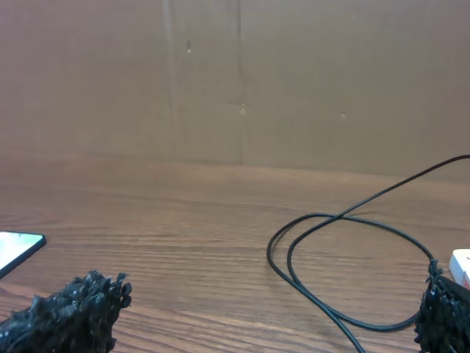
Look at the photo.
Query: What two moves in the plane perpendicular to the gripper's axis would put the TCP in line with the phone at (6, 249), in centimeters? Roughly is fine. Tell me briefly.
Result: Move 33 cm left and 17 cm down.
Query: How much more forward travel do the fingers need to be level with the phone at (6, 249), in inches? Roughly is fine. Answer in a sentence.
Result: Measured along the approach axis, the fingertips are short of the phone at (6, 249) by 10 in.
